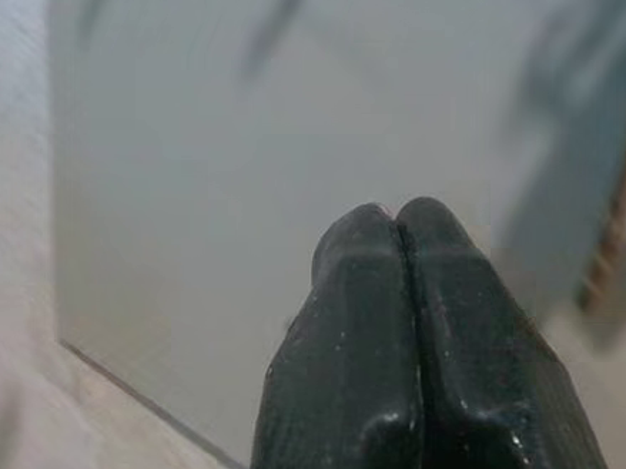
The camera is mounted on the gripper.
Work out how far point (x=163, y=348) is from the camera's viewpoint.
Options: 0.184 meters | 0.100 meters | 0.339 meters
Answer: 0.184 meters
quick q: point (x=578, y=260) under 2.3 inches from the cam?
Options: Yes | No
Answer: No
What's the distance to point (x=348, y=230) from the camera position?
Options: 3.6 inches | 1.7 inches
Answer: 3.6 inches
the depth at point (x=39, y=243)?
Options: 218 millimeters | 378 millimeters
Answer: 218 millimeters
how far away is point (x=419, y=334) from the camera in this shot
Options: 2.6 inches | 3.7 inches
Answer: 2.6 inches
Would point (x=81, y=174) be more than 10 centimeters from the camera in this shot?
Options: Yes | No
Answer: Yes
